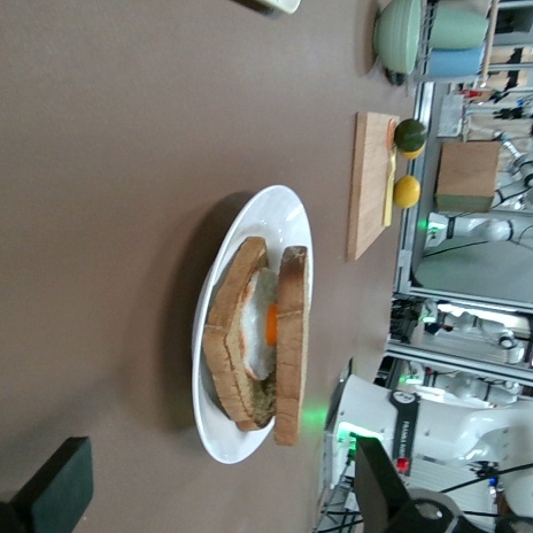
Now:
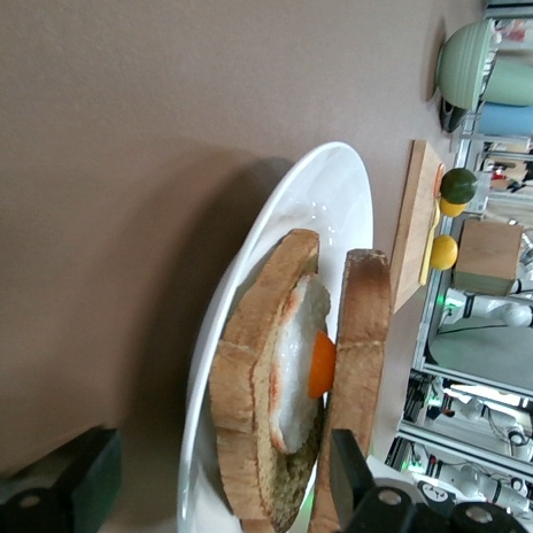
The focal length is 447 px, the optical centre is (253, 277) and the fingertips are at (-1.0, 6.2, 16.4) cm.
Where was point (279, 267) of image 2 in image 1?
[239, 269]
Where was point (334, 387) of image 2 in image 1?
[277, 340]
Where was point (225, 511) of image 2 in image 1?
[225, 418]
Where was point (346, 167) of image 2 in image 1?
[281, 196]
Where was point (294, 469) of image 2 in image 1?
[268, 389]
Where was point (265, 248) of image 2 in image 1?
[230, 255]
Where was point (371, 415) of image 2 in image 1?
[300, 353]
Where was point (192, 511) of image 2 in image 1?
[204, 419]
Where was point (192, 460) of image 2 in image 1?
[199, 389]
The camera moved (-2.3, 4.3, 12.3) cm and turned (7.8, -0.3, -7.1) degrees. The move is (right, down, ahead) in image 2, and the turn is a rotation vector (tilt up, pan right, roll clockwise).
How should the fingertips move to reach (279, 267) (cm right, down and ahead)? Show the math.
Same point in image 1: (239, 269)
Lens distortion: small
With the camera's turn undone = (239, 269) rotated by (-7.8, 0.3, 7.1) degrees = (239, 328)
Shift in y = 328 − 267 = 61 px
Pixels from centre = 328 − 277 = 51 px
Depth = (focal length × move down − pixels from centre × move ahead) / shift = (447 × 4.3 − 51 × 12.3) / 61 = (1922.1 − 627.3) / 61 = 1294.8 / 61 = 21.2 cm
Right of the camera = (x − centre x) × depth / focal length = (279 − 253) × 21.2 / 447 = 1.2 cm
Down from the camera = (y − centre y) × depth / focal length = (267 − 277) × 21.2 / 447 = -0.5 cm
Offset = (right, down, depth) − fingertips = (1.2, -0.5, 21.2) − (-1.0, 6.2, 16.4) = (2.2, -6.7, 4.8) cm
Between the fingers? no
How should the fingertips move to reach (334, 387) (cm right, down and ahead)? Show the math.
Same point in image 1: (277, 340)
Lens distortion: small
With the camera's turn undone = (277, 340) rotated by (-7.8, 0.3, 7.1) degrees = (268, 406)
Shift in x = 268 − 334 = -66 px
Pixels from centre = 268 − 253 = 15 px
Depth = (focal length × move right − pixels from centre × move ahead) / shift = (447 × (-2.3) − 15 × 12.3) / (-66) = (-1028.1 − 184.5) / (-66) = -1212.6 / (-66) = 18.4 cm
Right of the camera = (x − centre x) × depth / focal length = (334 − 253) × 18.4 / 447 = 3.3 cm
Down from the camera = (y − centre y) × depth / focal length = (387 − 277) × 18.4 / 447 = 4.5 cm
Offset = (right, down, depth) − fingertips = (3.3, 4.5, 18.4) − (-1.0, 6.2, 16.4) = (4.3, -1.7, 2.0) cm
Between the fingers? no
